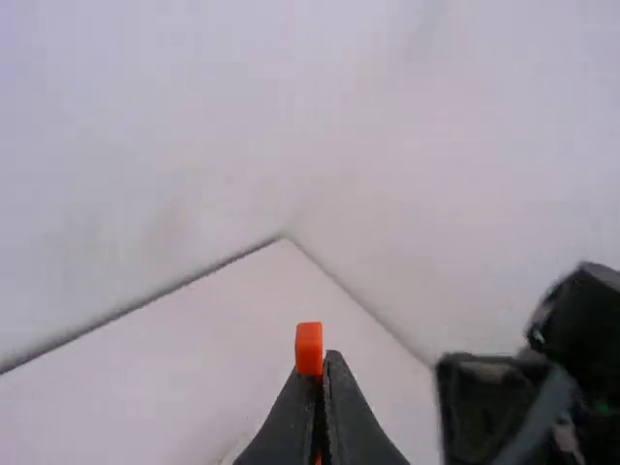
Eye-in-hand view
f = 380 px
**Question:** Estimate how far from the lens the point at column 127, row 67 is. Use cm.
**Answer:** 30.4cm

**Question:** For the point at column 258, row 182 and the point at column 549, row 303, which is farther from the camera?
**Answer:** The point at column 258, row 182

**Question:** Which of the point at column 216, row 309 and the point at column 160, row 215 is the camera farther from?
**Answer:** The point at column 216, row 309

